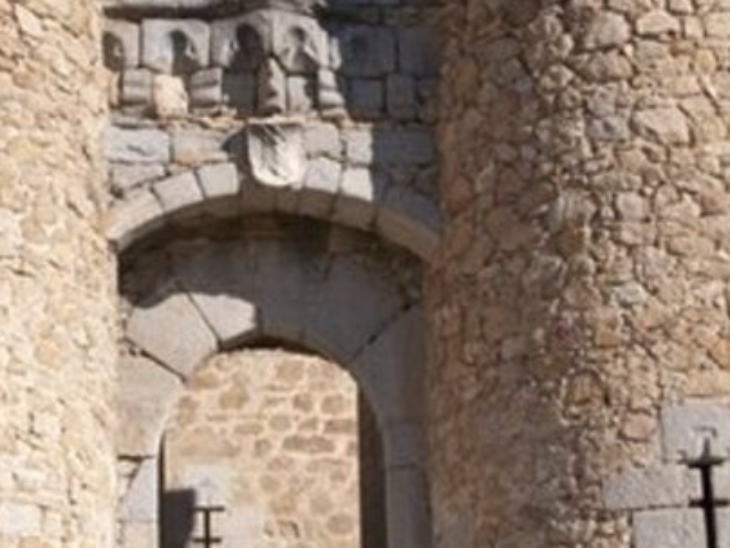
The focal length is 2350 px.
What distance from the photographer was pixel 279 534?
15.8m

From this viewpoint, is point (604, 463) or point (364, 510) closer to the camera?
point (604, 463)

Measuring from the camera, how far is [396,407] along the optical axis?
1152 centimetres

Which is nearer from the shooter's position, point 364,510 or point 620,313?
point 620,313

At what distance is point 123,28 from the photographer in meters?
11.5

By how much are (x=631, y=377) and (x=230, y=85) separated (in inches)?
102

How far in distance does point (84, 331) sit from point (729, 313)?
2913 mm

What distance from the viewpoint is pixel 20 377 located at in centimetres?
1016

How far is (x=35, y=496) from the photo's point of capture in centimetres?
1008

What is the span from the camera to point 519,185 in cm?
1083

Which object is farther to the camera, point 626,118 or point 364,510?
point 364,510

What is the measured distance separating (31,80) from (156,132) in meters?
0.95

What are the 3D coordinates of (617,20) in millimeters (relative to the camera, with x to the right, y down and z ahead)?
(1153, -1158, 10866)

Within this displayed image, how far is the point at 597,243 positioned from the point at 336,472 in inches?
234

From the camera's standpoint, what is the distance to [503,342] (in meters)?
10.7

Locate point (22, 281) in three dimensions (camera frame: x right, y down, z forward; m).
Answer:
(-1.51, 0.03, 10.27)

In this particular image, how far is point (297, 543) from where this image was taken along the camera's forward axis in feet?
51.8

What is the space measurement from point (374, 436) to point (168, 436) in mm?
3631

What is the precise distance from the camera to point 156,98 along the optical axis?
1146 centimetres

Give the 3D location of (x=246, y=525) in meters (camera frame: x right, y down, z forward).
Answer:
(-0.80, 1.70, 15.85)

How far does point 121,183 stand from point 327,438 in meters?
5.34
